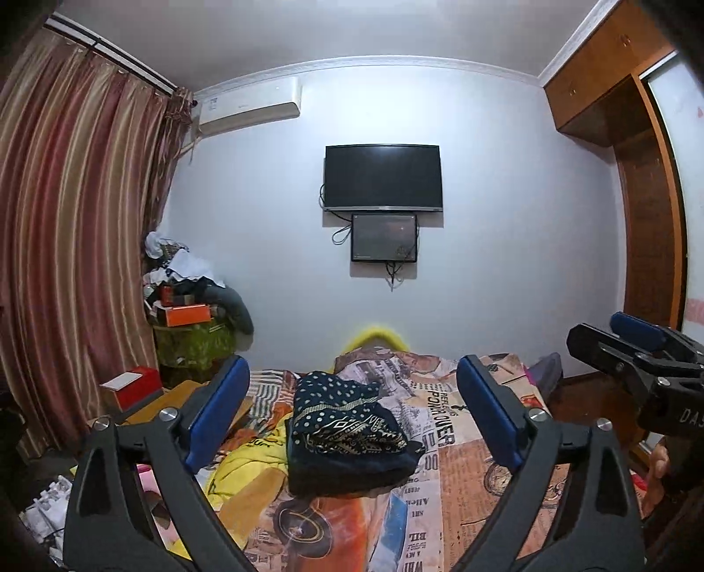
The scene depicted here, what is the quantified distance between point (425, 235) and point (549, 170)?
3.746ft

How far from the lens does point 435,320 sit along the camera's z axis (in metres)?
1.651

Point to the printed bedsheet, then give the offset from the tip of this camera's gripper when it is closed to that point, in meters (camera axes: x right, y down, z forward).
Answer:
[462,462], offset (0.230, 0.342, 0.312)

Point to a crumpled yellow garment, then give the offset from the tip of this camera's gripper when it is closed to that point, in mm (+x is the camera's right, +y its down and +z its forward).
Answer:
(247, 467), offset (-222, 348, 307)

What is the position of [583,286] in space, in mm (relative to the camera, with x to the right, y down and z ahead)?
(1755, 23, 1506)

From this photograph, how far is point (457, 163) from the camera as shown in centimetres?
154.7

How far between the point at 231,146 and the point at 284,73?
733 mm

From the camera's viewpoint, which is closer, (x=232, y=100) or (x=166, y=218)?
(x=232, y=100)

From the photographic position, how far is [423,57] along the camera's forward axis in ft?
4.808

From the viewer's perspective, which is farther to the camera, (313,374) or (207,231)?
(207,231)

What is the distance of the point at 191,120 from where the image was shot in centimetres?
169.6

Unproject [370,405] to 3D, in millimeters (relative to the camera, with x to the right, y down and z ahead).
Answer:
(38, 267, 553)

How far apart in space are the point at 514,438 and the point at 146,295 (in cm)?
190.1

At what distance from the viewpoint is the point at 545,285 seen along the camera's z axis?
60.86 inches

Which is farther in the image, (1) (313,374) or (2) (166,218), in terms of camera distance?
(2) (166,218)

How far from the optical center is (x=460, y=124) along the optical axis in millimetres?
1518

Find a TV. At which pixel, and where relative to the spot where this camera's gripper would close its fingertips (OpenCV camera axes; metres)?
[383,176], offset (0.182, -0.682, 1.413)

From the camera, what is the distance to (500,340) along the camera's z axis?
5.295 feet

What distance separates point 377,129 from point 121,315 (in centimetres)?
202.4

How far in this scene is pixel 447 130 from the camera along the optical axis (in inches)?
60.32
